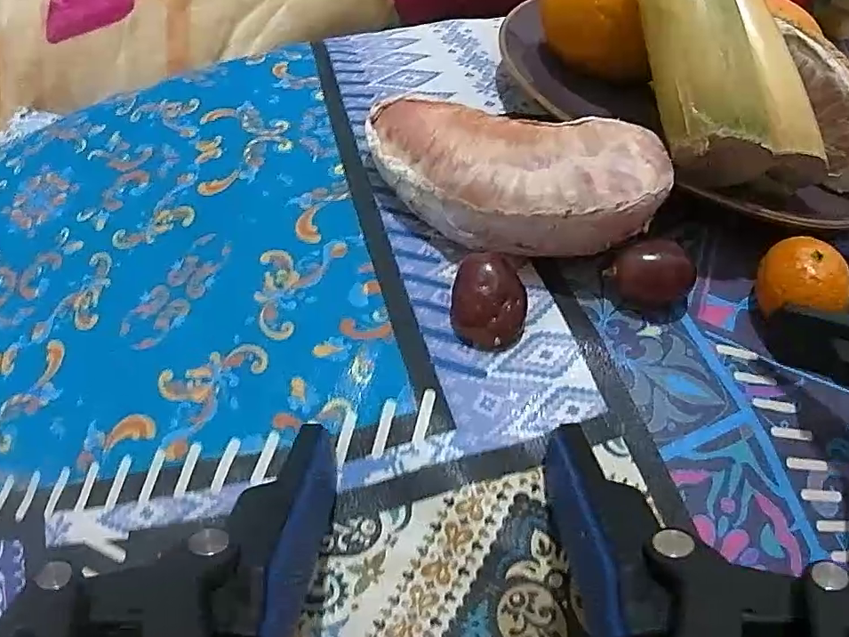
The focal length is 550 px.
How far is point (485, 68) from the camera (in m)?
0.230
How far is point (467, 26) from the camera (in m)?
0.260
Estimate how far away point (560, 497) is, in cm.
10.4
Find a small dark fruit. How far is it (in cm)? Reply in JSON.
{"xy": [488, 294], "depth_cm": 14.4}
